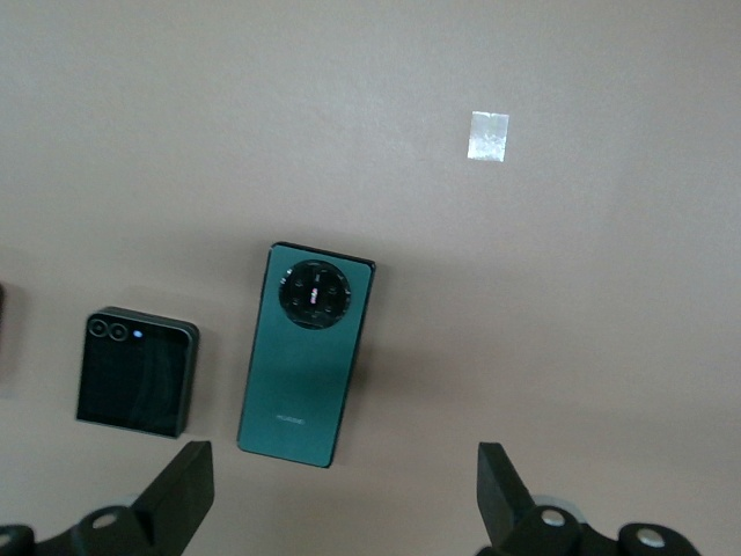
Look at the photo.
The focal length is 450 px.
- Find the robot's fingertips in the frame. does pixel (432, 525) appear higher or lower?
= lower
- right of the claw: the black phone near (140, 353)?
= no
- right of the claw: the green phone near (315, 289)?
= no
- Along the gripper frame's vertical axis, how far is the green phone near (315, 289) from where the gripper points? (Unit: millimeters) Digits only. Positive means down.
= -46
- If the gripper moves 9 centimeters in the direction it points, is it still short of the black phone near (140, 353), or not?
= yes
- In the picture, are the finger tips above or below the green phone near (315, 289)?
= below
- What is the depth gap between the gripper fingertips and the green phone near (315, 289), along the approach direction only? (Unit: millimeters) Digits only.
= 138
